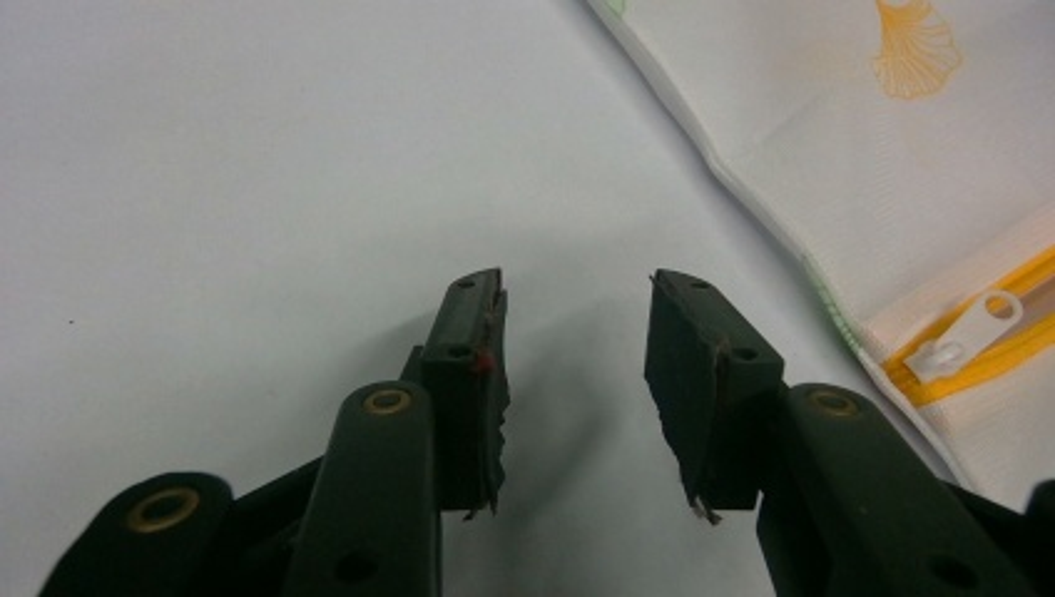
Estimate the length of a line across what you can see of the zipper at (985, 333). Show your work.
True span ≈ 1.7 cm
Edges: (966, 304), (1008, 368)
Span in pixels = √((1008 − 966)² + (368 − 304)²) = 77 px
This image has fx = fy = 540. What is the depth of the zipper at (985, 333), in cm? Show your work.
Distance from the camera = focal length × true span / span in pixels = 540 × 1.7 / 77 = 11.9 cm
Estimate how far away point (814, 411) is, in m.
0.064
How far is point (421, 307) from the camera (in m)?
0.126
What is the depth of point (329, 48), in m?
0.157
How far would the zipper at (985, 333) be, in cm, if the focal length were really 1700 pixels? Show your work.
Distance from the camera = focal length × true span / span in pixels = 1700 × 1.7 / 77 = 37.5 cm
